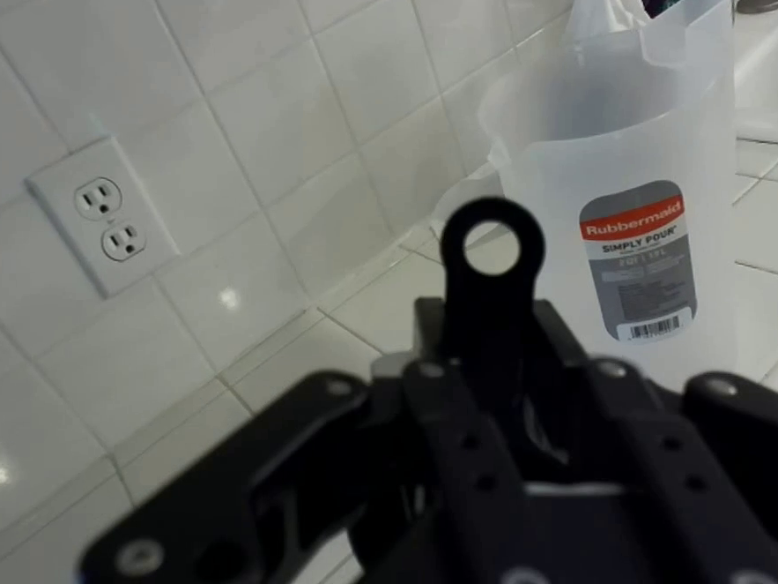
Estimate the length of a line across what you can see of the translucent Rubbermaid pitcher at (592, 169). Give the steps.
Real span ≈ 12.8 cm
Endpoints: (496, 172), (736, 167)
Apparent span = sqrt((736 - 496)^2 + (172 - 167)^2) = 240 px
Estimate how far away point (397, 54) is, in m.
0.620
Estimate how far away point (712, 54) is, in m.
0.357
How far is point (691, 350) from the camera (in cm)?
37.3
